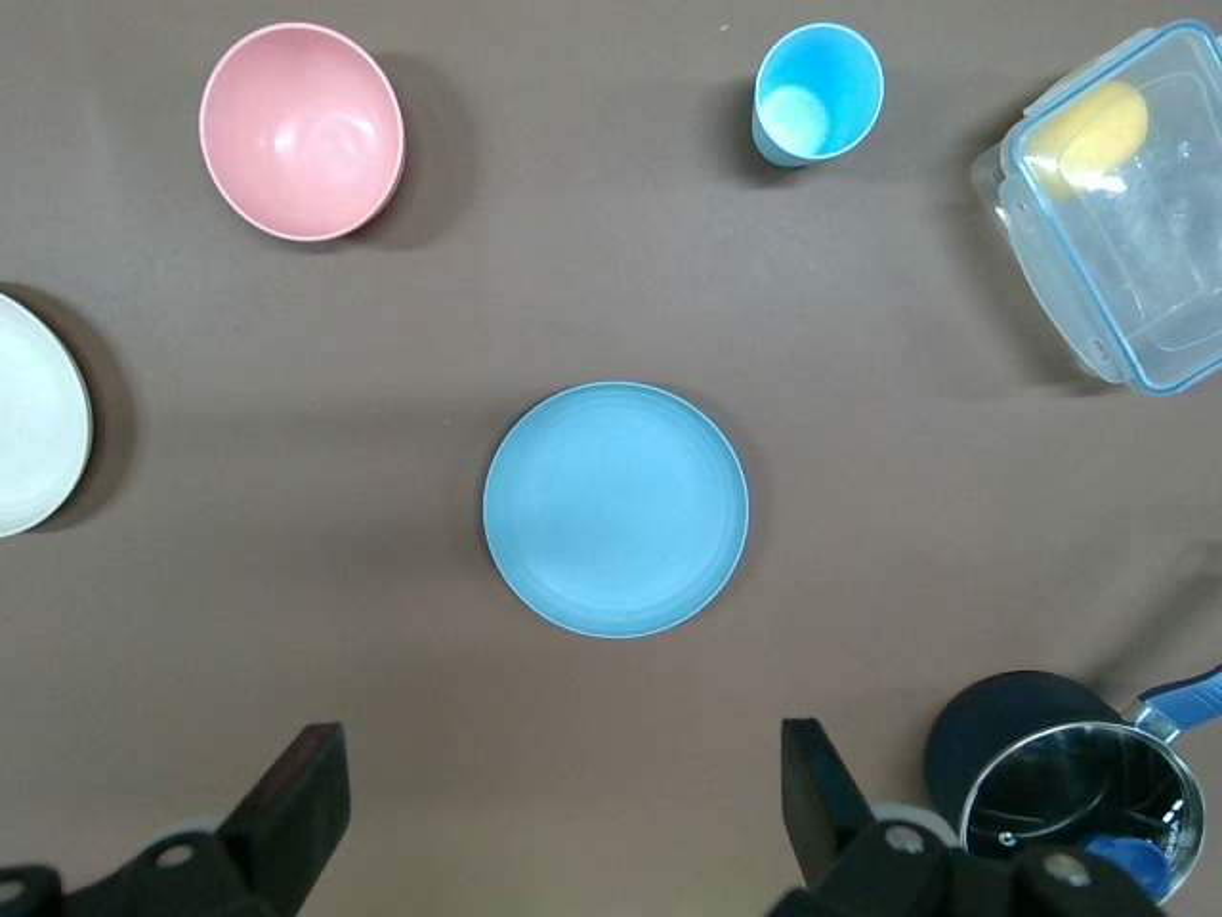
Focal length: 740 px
<question>Is the width of the light blue plate at (617, 486) small enough for fingers that open to 8 cm? True or false?</question>
<answer>false</answer>
<question>If the light blue plate at (617, 486) stays put, which way does the pink bowl at (298, 109) go to reach it, right or left?</question>
<answer>right</answer>
<question>To place the light blue plate at (617, 486) at the pink bowl at (298, 109), would a person move it down or up in the picture?</question>
<answer>up</answer>
